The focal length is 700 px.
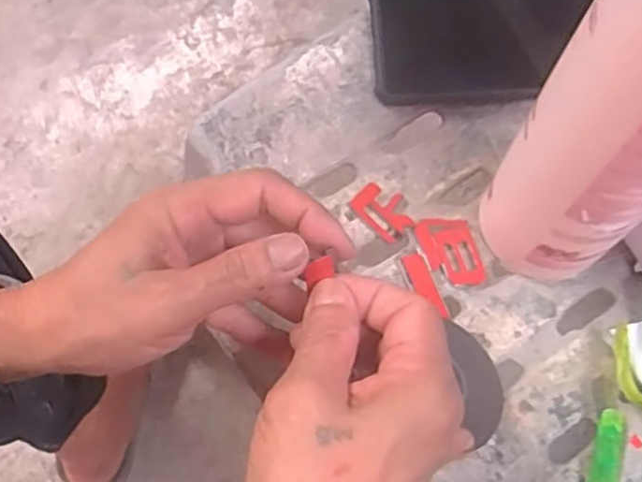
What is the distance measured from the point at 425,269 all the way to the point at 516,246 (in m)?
0.053

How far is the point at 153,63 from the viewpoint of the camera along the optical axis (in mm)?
931

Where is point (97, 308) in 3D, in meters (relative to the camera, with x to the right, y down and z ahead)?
(-0.089, 0.027, 0.270)

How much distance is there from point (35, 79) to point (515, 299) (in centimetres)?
73.3

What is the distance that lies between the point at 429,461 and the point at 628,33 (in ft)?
0.585

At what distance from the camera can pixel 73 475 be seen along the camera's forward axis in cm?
67.0

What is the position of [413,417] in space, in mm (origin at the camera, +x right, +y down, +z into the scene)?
(31, 61, 239)

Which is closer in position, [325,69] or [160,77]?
[325,69]

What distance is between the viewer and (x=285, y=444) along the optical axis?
23.7cm

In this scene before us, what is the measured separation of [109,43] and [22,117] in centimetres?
15.5

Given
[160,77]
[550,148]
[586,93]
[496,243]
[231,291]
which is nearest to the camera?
[231,291]

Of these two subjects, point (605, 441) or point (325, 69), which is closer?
point (605, 441)

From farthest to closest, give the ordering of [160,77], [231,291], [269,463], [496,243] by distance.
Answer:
[160,77] > [496,243] > [231,291] > [269,463]

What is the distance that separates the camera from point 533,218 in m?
0.395

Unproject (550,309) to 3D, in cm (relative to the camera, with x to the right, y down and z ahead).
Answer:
(13.7, 4.2, 43.3)

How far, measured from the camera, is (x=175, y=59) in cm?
93.6

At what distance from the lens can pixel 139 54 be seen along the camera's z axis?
937 mm

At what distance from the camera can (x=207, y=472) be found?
0.737 meters

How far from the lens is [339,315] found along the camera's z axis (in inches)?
11.05

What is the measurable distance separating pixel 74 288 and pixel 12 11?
2.758 ft

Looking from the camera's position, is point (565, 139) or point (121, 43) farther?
point (121, 43)

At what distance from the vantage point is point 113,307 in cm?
26.9

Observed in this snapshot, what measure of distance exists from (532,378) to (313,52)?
243 millimetres
